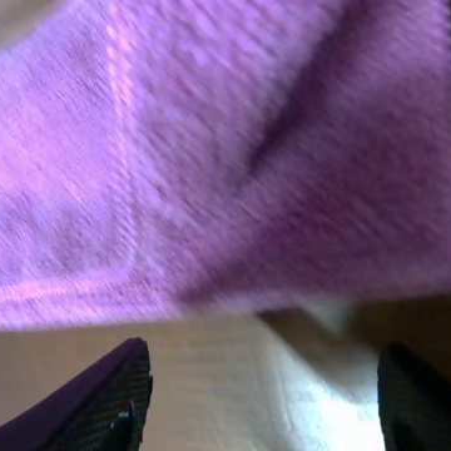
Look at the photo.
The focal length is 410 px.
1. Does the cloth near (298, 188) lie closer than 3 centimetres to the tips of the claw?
no
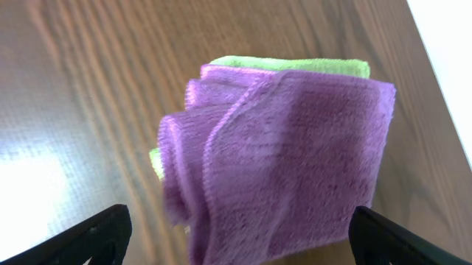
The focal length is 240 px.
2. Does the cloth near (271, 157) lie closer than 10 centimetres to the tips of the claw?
yes
